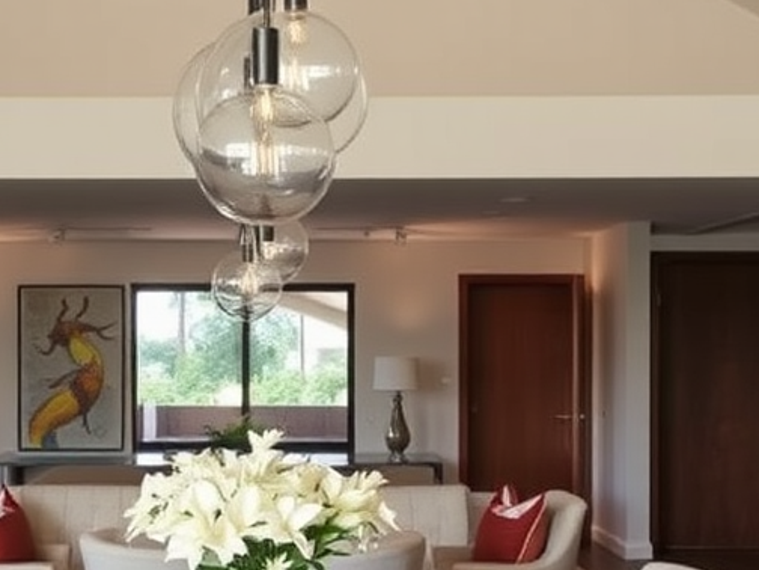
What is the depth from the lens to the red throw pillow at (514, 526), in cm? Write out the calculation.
Opposite edges: (509, 488), (509, 565)
Real size parallel to the image plane ≈ 31.0 cm
Apparent size = 565 − 488 = 77 px
Focal length ≈ 1390 px
Distance = focal length × real size ÷ apparent size = 1390 × 31.0 ÷ 77 = 559.6 cm
